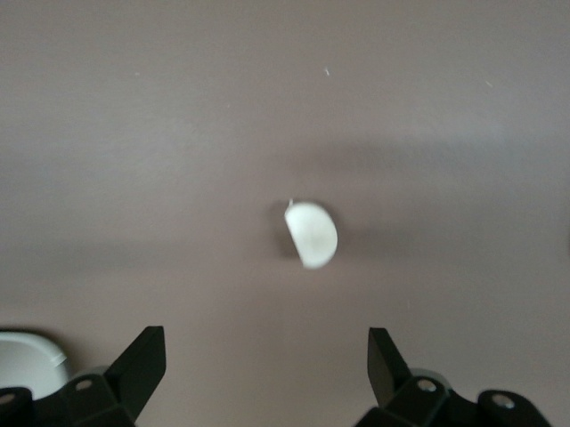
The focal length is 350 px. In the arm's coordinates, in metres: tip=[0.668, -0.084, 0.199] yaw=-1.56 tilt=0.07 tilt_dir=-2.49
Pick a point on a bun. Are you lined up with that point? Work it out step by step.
Bun: at (311, 233)
Where the gripper would land: (269, 249)
Offset right in the picture ≈ 0.041 m
Offset up in the picture ≈ 0.020 m
Picture right, in the arm's axes = (cos(yaw), sin(yaw)) = (cos(-1.56), sin(-1.56)) = (0.011, -1.000)
Picture up, in the arm's axes = (-sin(yaw), cos(yaw)) = (1.000, 0.011)
Move = offset right × picture right + offset up × picture up = 0.041 × (0.011, -1.000) + 0.020 × (1.000, 0.011) = (0.020, -0.041) m
Goal = tip + move = (0.668, -0.084) + (0.020, -0.041) = (0.688, -0.125) m
Distance to move = √(0.020² + (-0.041)²) = 0.046 m
Lined up (within 0.02 m)? 0.046 ≥ 0.02, so no
